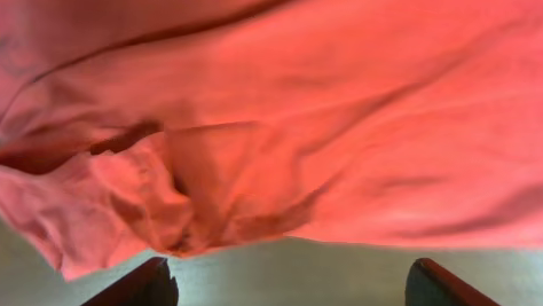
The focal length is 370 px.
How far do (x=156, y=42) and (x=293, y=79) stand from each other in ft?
0.384

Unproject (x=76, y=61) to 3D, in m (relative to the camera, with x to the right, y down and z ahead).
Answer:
(-0.168, -0.080, 0.325)

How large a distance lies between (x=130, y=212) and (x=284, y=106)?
0.520 ft

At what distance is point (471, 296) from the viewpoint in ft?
0.226

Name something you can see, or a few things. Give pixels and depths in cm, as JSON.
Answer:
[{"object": "shirt", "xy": [327, 85], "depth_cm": 26.3}]

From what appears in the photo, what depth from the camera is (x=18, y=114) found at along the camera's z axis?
353 millimetres

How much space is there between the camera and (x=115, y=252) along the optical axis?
350 millimetres

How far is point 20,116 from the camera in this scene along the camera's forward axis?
35.3 cm

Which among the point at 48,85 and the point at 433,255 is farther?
the point at 48,85

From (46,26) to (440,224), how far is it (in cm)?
36.1

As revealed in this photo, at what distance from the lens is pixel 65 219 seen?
35.4cm

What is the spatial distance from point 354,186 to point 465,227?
0.268ft

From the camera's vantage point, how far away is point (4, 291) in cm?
45.3

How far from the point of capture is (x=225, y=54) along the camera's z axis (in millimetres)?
283

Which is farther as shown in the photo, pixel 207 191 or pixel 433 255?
pixel 207 191

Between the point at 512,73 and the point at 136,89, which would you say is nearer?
the point at 512,73

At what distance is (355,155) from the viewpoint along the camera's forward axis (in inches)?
10.56

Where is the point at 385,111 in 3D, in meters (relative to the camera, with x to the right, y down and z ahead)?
(0.079, -0.029, 0.254)
